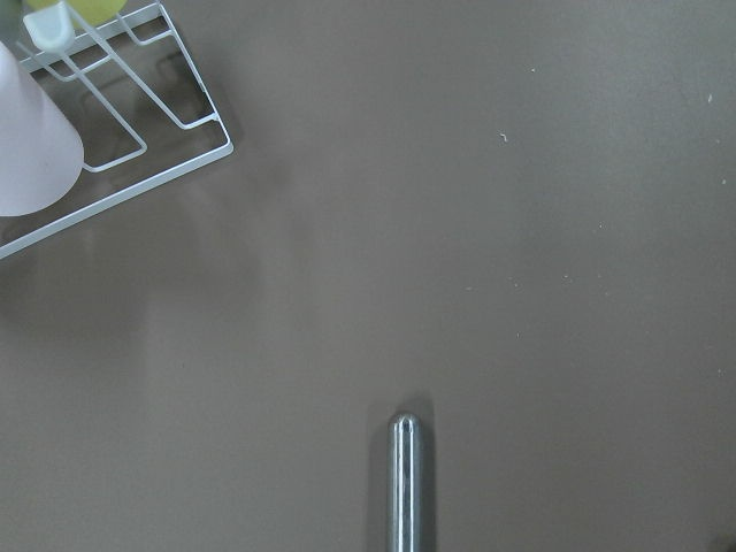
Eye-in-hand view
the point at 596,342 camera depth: 39.5 cm.
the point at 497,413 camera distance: 38.3 cm.
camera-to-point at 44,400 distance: 37.1 cm.
